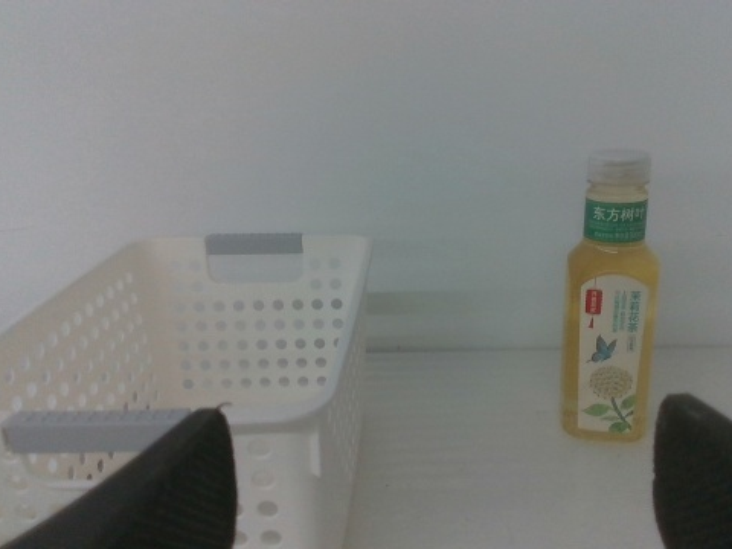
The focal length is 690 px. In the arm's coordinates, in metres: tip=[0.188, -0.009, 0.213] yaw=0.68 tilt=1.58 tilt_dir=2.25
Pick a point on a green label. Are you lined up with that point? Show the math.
Green label: at (613, 218)
Spot straight below the gripper: below the image
Gap right in the image ~ 0.125 m
Gap up in the image ~ 0.347 m
Image right, in the arm's axes = (cos(yaw), sin(yaw)) = (cos(0.68), sin(0.68)) = (0.778, 0.629)
Image up, in the arm's axes = (-sin(yaw), cos(yaw)) = (-0.629, 0.778)
Move = gap right * image right + gap up * image up = 0.125 * (0.778, 0.629) + 0.347 * (-0.629, 0.778) = (-0.121, 0.349) m
Target = tip + move = (0.188, -0.009) + (-0.121, 0.349) = (0.067, 0.340) m
Length of the move = sqrt((-0.121)**2 + 0.349**2) = 0.369 m
Lined up (within 0.02 m)? 0.369 >= 0.02, so no
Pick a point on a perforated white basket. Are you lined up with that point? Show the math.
Perforated white basket: at (214, 321)
Spot straight below the gripper: below the image
Gap right in the image ~ -0.160 m
Gap up in the image ~ 0.381 m
Image right, in the arm's axes = (cos(yaw), sin(yaw)) = (cos(0.68), sin(0.68)) = (0.778, 0.629)
Image up, in the arm's axes = (-sin(yaw), cos(yaw)) = (-0.629, 0.778)
Move = gap right * image right + gap up * image up = -0.160 * (0.778, 0.629) + 0.381 * (-0.629, 0.778) = (-0.364, 0.196) m
Target = tip + move = (0.188, -0.009) + (-0.364, 0.196) = (-0.176, 0.187) m
Length of the move = sqrt((-0.364)**2 + 0.196**2) = 0.413 m
Lined up (within 0.02 m)? 0.413 >= 0.02, so no
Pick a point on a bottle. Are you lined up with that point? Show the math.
Bottle: at (613, 266)
Spot straight below the gripper: below the image
Gap right in the image ~ 0.128 m
Gap up in the image ~ 0.339 m
Image right, in the arm's axes = (cos(yaw), sin(yaw)) = (cos(0.68), sin(0.68)) = (0.778, 0.629)
Image up, in the arm's axes = (-sin(yaw), cos(yaw)) = (-0.629, 0.778)
Move = gap right * image right + gap up * image up = 0.128 * (0.778, 0.629) + 0.339 * (-0.629, 0.778) = (-0.114, 0.344) m
Target = tip + move = (0.188, -0.009) + (-0.114, 0.344) = (0.074, 0.335) m
Length of the move = sqrt((-0.114)**2 + 0.344**2) = 0.362 m
Lined up (within 0.02 m)? 0.362 >= 0.02, so no
